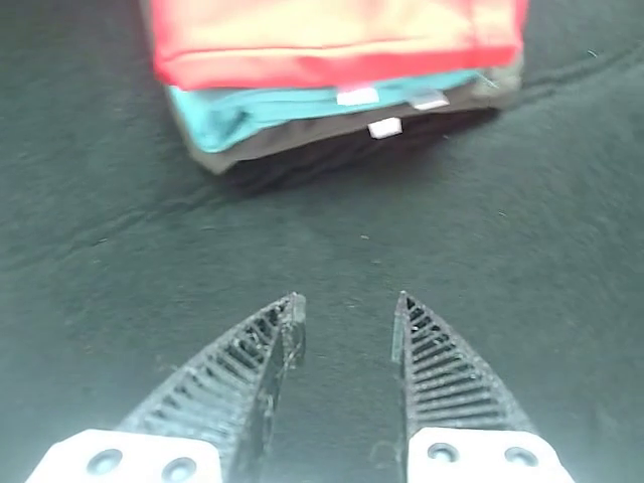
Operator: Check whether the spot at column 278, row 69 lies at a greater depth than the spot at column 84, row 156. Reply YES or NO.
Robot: NO
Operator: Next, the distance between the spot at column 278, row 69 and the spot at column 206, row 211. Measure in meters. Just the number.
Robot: 0.092
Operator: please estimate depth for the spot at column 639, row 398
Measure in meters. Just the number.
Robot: 0.229
